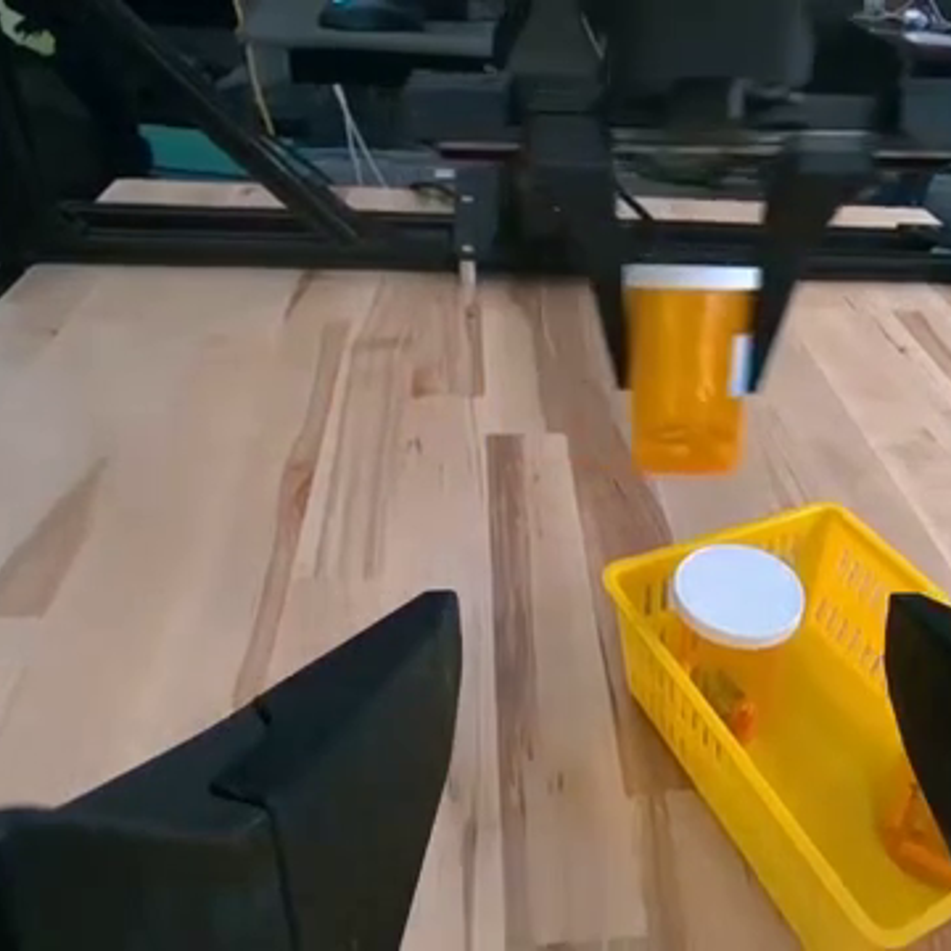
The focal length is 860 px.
Q: If the photo were mistakenly rotated 180 degrees and then flipped left-to-right, which side of centre would the basket at (785, 833) be on, left or right?
A: Right
Q: With y measured upward from the image's bottom edge, is the y of the orange bottle at (685, 299) greater than the y of the white cap at (738, 593)?
A: Yes
Q: Is the white cap at (738, 593)'s pixel x-coordinate greater than half the image width?
A: Yes
